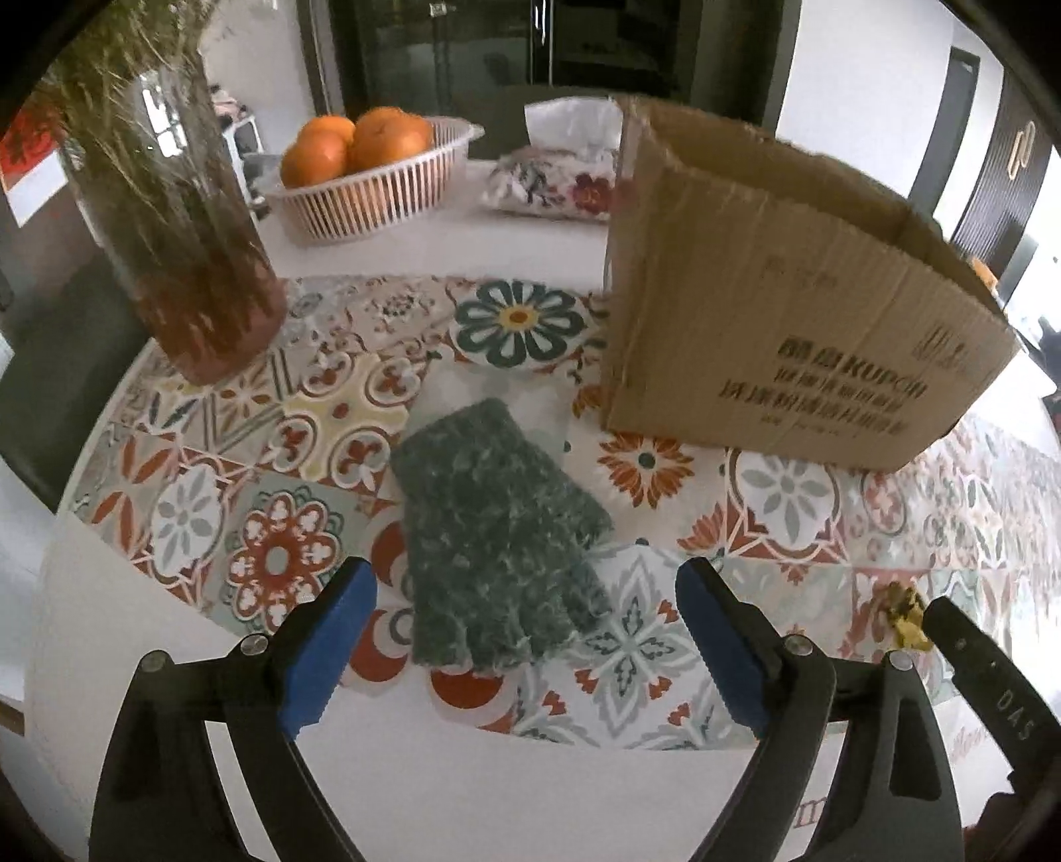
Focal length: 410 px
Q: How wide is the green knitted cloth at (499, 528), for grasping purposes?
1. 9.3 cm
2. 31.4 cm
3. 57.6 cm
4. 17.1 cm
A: 1.
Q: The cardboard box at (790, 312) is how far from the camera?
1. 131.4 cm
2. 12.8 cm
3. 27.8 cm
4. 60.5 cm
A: 2.
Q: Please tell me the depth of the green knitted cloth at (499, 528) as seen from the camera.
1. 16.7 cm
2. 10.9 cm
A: 1.
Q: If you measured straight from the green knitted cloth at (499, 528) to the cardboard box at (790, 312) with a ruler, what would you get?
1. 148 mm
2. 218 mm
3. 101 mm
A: 1.
